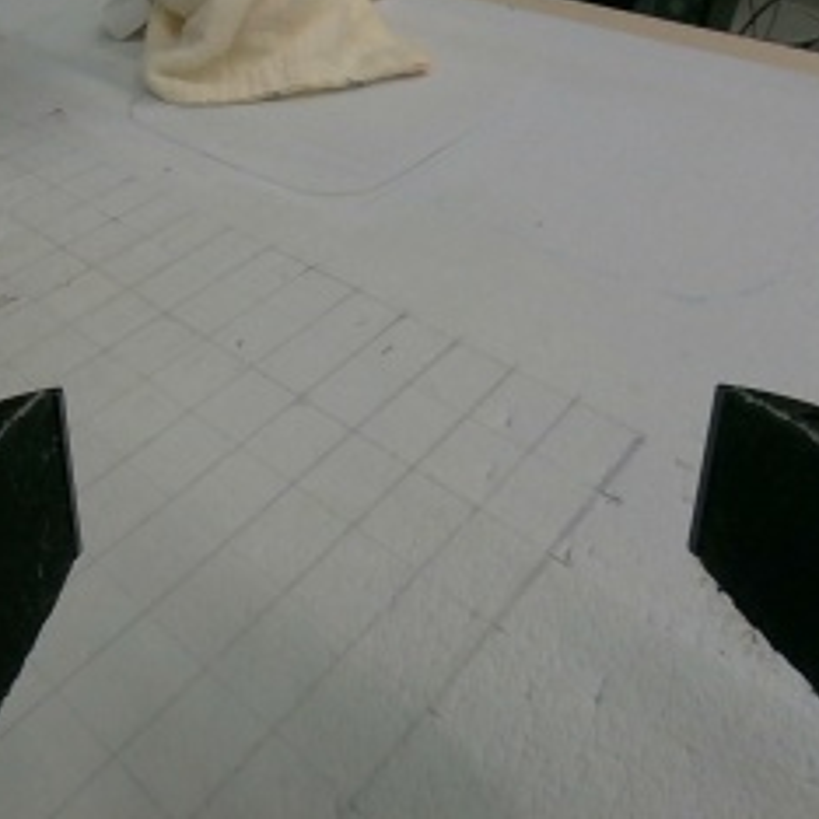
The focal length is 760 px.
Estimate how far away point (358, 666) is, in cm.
15.6
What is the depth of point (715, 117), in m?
0.33
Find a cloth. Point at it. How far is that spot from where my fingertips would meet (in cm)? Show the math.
Where the fingertips would meet: pixel (363, 442), depth ~ 11.2 cm
Cloth: pixel (250, 40), depth ~ 36.3 cm
Ahead = object depth - fingertip depth = 36.3 - 11.2 = 25.1 cm
Right of the fingertips ~ -3.4 cm
Down from the fingertips ~ -17.8 cm
Total distance = sqrt(ahead**2 + right**2 + down**2) = sqrt(25.1**2 + (-3.4)**2 + (-17.8)**2) = 31.0 cm
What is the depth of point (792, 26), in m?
1.58
